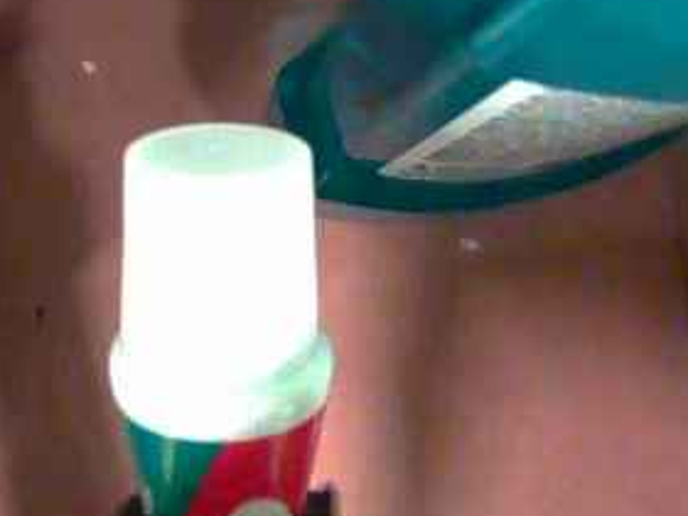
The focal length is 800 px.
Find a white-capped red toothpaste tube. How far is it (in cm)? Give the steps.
Pixel: (219, 362)
Endpoints: (119, 406), (323, 406)
Size in pixels = 323 - 119 = 204 px
True size ≈ 1.8 cm
Depth = focal length × true size / size in pixels = 800 × 1.8 / 204 = 7.1 cm
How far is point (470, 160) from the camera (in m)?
0.100
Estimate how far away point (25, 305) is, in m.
0.155
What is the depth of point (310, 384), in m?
0.071
